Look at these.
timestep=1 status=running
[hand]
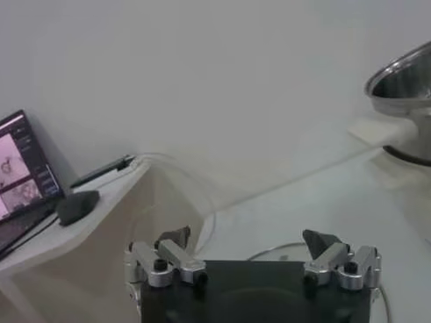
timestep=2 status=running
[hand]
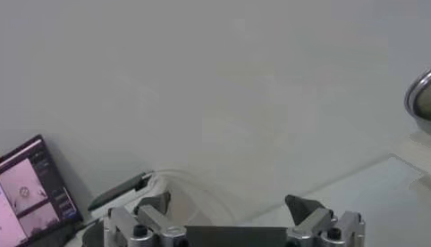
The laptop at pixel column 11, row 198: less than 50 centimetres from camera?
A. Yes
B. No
B

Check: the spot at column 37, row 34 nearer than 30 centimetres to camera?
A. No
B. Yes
A

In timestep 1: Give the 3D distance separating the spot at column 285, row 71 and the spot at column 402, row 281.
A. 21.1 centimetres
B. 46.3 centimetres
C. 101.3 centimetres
B

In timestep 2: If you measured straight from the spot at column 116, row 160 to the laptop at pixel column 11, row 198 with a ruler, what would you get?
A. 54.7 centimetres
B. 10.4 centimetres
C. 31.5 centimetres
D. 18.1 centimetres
C

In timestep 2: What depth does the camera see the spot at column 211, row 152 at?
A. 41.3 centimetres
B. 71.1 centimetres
B

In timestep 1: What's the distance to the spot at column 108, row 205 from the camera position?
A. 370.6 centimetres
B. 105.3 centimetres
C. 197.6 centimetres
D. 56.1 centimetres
D

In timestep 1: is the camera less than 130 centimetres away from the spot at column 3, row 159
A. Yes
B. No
A

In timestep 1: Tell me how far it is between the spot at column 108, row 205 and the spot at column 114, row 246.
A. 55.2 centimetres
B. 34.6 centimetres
B

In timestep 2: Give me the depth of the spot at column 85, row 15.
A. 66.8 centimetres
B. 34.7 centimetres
A

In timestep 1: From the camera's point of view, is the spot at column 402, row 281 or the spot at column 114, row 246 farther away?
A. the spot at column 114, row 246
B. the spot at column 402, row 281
A

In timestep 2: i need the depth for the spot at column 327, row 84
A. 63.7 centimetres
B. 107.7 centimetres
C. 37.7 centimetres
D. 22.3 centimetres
A

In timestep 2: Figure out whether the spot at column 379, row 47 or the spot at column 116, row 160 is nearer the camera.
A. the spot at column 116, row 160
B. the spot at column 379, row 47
B

